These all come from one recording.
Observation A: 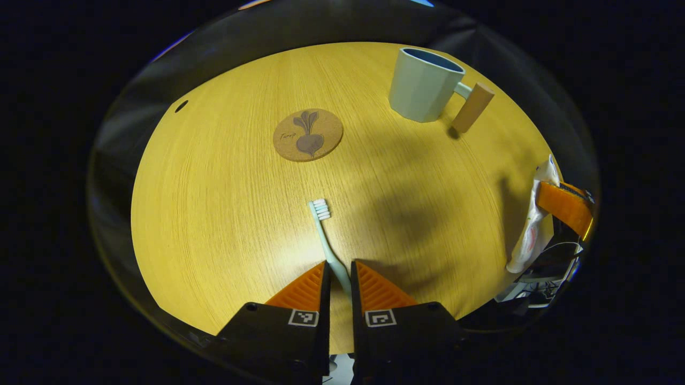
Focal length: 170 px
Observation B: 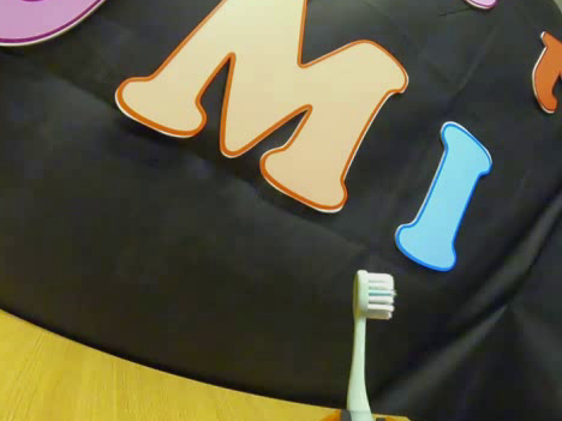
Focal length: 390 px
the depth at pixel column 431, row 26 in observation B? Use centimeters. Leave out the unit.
58.4
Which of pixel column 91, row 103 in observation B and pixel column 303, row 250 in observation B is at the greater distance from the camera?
pixel column 303, row 250 in observation B
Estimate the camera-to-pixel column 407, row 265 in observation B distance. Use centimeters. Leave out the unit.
63.8
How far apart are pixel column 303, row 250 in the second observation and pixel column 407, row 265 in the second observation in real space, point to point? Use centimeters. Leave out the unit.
20.8
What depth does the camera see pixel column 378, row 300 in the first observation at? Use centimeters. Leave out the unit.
8.0
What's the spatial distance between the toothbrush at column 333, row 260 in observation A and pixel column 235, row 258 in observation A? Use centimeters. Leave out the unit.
10.4
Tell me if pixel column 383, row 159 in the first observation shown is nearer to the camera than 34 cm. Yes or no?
Yes
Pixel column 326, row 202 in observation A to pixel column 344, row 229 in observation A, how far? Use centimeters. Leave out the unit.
3.1
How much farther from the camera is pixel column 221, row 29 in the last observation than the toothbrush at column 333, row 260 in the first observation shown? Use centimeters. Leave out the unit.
31.5
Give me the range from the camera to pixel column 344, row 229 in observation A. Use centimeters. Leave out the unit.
14.5
